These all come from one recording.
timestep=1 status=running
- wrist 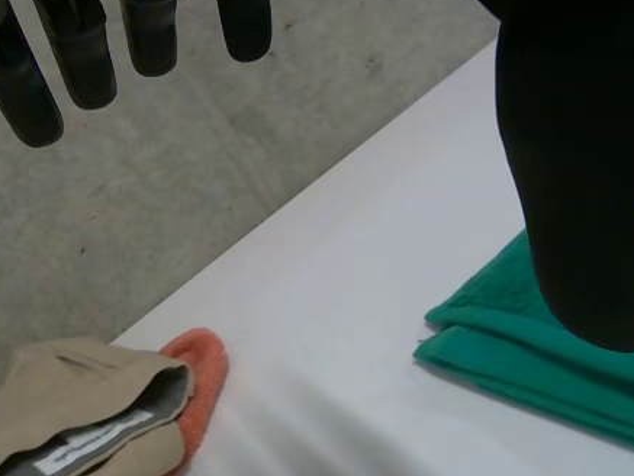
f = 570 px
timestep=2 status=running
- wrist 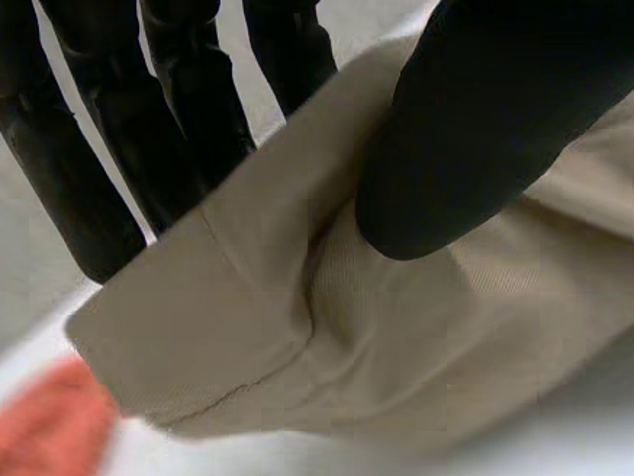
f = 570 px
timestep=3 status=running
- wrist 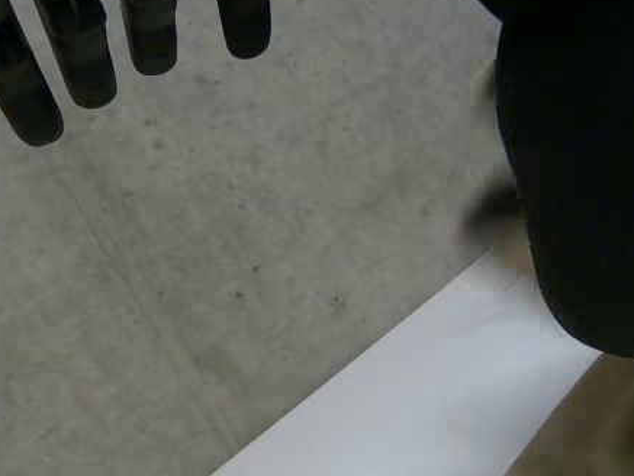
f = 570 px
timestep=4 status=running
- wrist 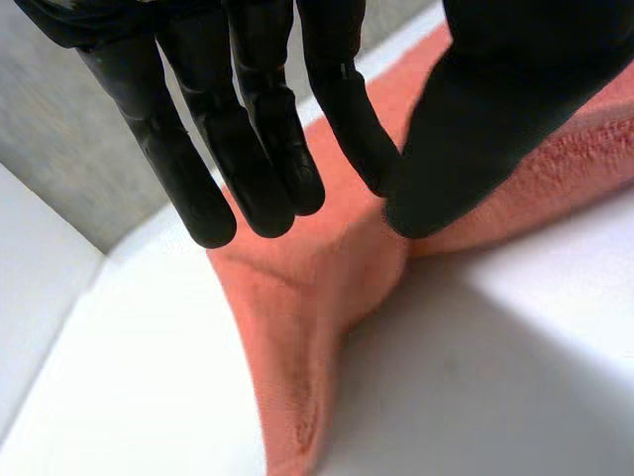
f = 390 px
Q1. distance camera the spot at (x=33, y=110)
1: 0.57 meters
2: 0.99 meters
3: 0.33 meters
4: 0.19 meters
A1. 1: 0.57 meters

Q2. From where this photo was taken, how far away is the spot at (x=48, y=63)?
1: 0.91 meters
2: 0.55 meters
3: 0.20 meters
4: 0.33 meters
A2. 2: 0.55 meters

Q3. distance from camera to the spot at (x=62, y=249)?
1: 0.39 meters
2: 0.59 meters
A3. 2: 0.59 meters

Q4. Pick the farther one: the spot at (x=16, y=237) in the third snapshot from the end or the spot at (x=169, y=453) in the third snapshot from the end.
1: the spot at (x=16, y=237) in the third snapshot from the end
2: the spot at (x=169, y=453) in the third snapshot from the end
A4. 1: the spot at (x=16, y=237) in the third snapshot from the end

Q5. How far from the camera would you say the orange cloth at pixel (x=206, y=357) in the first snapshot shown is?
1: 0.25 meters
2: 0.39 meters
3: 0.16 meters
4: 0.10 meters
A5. 2: 0.39 meters

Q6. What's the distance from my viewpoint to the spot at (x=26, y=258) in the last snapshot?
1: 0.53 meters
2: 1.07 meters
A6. 1: 0.53 meters

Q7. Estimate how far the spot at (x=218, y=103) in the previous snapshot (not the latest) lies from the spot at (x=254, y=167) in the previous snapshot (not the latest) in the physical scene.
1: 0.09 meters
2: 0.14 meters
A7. 1: 0.09 meters

